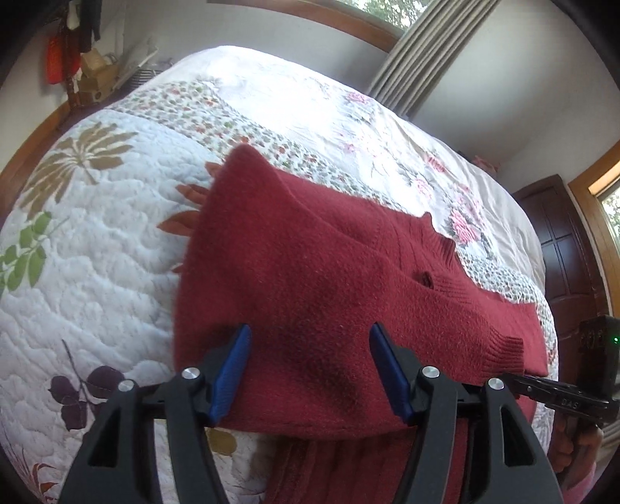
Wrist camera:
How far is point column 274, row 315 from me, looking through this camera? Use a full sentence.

The z-distance from the camera to point column 274, row 315 is 4.9 in.

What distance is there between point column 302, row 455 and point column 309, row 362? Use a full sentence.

From point column 302, row 455 to point column 309, row 362 it is 2.7 in.

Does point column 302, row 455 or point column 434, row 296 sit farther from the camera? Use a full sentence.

Comparing how far point column 302, row 455 and point column 434, row 296 are from the camera, the farther is point column 434, row 296.

